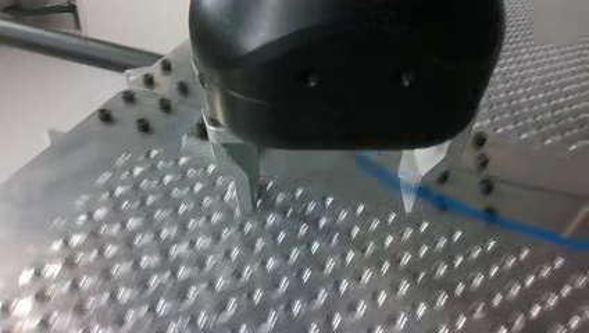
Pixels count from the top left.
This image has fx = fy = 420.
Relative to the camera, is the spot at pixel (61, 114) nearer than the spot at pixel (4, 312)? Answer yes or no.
no
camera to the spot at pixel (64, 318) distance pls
Maybe 188 mm.
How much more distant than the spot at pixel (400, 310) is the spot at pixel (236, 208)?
My estimate is 40 mm.
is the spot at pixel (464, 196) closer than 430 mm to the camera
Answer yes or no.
yes
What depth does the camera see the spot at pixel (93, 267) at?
It's roughly 210 mm from the lens.
